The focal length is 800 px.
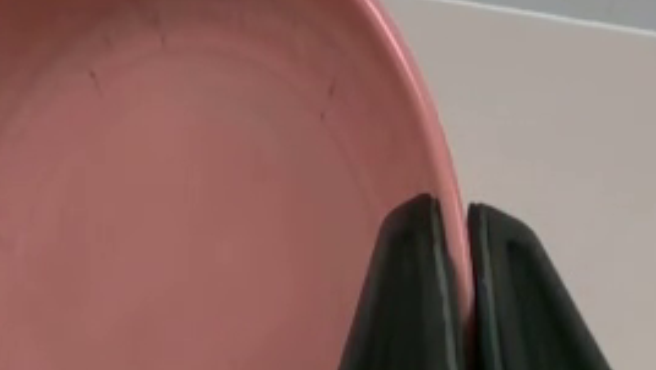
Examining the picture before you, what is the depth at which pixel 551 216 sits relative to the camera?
0.612 meters

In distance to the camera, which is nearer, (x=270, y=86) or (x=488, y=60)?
(x=270, y=86)

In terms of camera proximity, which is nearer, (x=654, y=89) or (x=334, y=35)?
(x=334, y=35)

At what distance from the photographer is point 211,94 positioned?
0.565ft

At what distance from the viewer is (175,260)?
0.173 meters

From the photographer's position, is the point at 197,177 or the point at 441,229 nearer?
the point at 441,229

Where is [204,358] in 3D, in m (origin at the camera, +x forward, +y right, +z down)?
(0.164, -0.025, 0.036)

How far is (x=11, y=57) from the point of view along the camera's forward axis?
0.618ft

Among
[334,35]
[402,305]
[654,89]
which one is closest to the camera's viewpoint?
[402,305]

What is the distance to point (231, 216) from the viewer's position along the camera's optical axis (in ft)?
0.545

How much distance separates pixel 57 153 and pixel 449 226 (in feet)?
0.375

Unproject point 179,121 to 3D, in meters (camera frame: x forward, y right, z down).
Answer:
(0.177, -0.032, -0.013)

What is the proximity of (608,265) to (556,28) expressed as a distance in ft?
1.165

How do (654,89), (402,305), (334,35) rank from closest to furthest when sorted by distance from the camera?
(402,305) → (334,35) → (654,89)

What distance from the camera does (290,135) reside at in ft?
0.523

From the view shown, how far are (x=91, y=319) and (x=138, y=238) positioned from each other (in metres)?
0.022

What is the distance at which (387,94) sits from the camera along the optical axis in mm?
137

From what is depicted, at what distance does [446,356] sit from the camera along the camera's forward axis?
0.091 m

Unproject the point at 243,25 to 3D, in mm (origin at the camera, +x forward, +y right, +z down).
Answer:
(166, -17, -32)

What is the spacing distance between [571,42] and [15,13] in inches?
28.24

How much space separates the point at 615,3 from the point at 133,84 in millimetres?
733

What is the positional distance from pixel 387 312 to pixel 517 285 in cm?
1.8

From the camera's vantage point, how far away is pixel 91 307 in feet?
0.604
